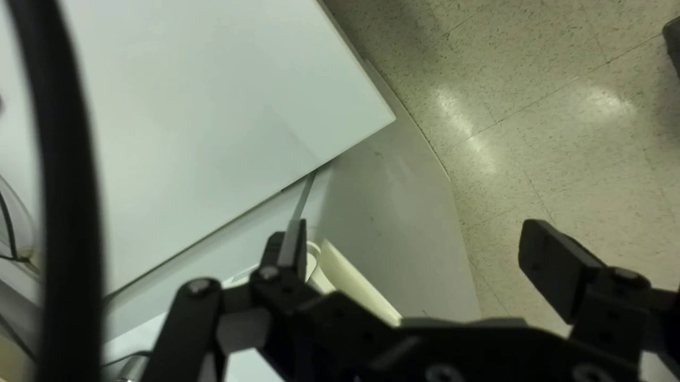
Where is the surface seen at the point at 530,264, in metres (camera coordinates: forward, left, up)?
(0.153, -0.074, -0.028)

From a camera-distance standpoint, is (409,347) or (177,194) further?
(177,194)

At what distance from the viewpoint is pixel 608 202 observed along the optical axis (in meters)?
1.237

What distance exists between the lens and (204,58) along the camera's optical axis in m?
0.412

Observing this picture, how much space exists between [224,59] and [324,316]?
0.381m

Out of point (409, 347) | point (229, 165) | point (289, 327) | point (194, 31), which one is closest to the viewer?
point (409, 347)

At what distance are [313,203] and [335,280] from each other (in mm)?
101

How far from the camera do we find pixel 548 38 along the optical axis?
3.387 feet

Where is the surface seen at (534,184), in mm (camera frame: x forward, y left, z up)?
(1246, -617, 25)

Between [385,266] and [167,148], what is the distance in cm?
32.0

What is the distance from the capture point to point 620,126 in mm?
1121

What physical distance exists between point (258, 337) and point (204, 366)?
34 mm

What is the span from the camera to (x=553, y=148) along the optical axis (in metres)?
1.178

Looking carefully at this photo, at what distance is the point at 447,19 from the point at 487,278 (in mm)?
935

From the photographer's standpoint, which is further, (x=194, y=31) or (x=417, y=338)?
(x=194, y=31)

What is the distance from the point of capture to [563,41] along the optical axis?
3.381 feet

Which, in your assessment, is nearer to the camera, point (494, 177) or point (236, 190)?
point (236, 190)

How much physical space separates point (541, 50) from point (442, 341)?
3.822 ft

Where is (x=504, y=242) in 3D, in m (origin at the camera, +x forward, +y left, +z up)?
(1.376, -0.577, -0.177)

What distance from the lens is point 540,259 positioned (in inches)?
5.77

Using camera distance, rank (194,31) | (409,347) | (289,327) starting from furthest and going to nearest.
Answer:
1. (194,31)
2. (289,327)
3. (409,347)

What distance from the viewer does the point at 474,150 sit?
1.218 m

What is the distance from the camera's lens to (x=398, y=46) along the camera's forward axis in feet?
3.570
